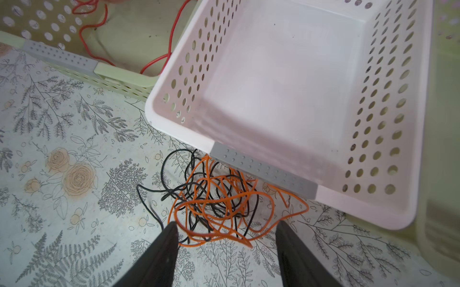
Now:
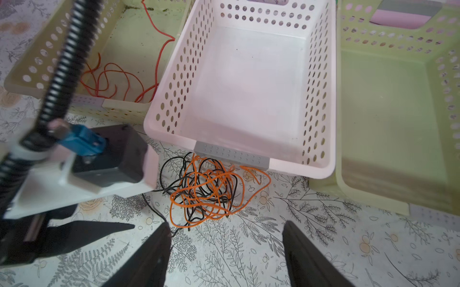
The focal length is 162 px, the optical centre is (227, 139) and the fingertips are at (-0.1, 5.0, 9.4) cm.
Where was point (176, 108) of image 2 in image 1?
[191, 89]
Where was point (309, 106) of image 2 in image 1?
[366, 113]
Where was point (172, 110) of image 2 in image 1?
[185, 90]
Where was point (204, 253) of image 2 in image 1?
[203, 274]
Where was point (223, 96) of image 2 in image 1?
[250, 83]
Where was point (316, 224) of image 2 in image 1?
[348, 265]
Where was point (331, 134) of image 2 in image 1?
[414, 163]
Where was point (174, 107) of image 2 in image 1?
[188, 87]
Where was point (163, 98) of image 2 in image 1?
[175, 73]
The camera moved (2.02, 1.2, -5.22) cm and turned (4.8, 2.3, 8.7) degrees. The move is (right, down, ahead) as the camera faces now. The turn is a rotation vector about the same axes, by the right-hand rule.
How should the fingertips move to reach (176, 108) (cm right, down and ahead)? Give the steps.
Match in image 1: (191, 89)
Lens distortion: small
Without the rotation = (191, 89) rotated by (-4.8, -2.3, -8.7) degrees = (179, 109)
Shift in x = 179 - 176 = 3 px, too small to triangulate
Depth by eye ≈ 24.4 cm
Right of the camera ≈ -7.6 cm
Down from the camera ≈ -4.3 cm
Offset = (right, down, depth) - fingertips = (-7.6, -4.3, 24.4) - (-0.1, 5.0, 9.4) = (-7.5, -9.3, 15.0) cm
Between the fingers? no
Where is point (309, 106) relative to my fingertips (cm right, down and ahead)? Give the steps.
Match in image 1: (366, 113)
Lens distortion: small
Without the rotation = (366, 113) rotated by (-4.8, -2.3, -8.7) degrees = (349, 108)
Shift in x = 349 - 309 = 40 px
Pixels from centre = 349 - 227 = 122 px
Depth = (focal length * move right - pixels from centre * move ahead) / shift = (162 * 2.02 - 122 * (-5.22)) / 40 = (327.24 - (-636.84)) / 40 = 964.08 / 40 = 24.1 cm
Right of the camera ≈ 12.3 cm
Down from the camera ≈ -4.7 cm
Offset = (right, down, depth) - fingertips = (12.3, -4.7, 24.1) - (-0.1, 5.0, 9.4) = (12.4, -9.7, 14.7) cm
Between the fingers? no
